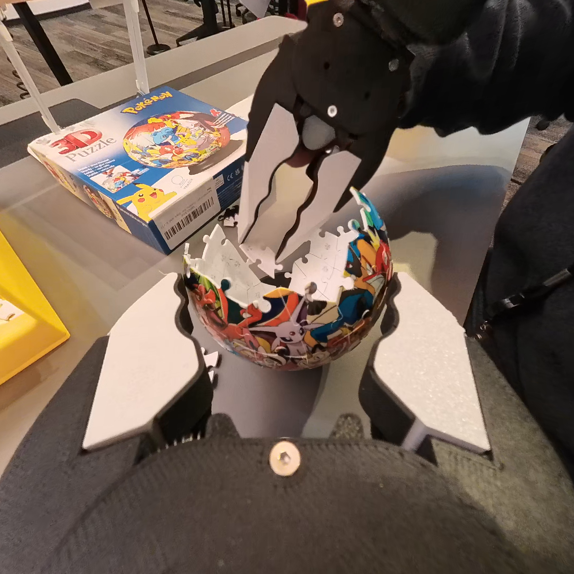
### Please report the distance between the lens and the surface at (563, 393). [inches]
5.8 in

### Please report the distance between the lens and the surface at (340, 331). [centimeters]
11.6 cm

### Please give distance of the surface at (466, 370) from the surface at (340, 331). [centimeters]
5.2 cm

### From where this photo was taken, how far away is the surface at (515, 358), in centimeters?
18.1 cm

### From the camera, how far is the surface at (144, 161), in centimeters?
26.2 cm

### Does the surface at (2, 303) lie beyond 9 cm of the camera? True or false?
true

